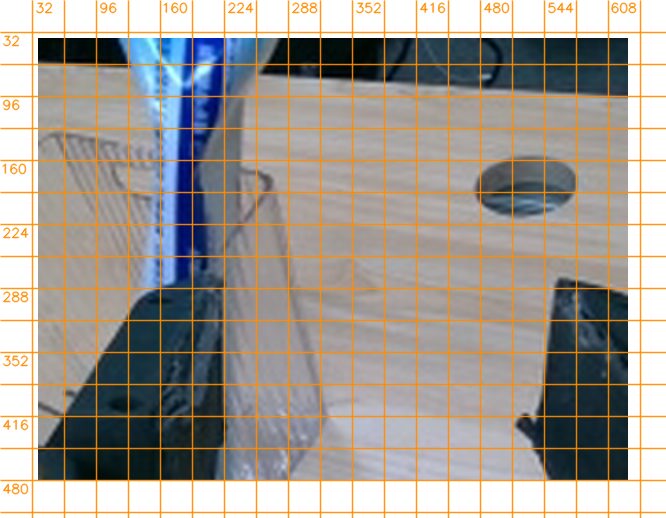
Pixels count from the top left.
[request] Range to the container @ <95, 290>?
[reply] 33.6 centimeters
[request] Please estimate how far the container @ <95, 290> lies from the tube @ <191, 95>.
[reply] 14.9 centimeters
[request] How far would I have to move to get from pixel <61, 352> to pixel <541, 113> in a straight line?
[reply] 28.7 centimeters
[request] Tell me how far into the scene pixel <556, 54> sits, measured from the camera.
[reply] 174.2 centimeters
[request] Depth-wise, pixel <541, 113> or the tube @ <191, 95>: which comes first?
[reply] the tube @ <191, 95>
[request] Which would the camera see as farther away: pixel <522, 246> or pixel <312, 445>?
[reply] pixel <522, 246>
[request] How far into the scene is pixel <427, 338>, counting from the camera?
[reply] 34.5 centimeters
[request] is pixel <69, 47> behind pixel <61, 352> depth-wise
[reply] yes
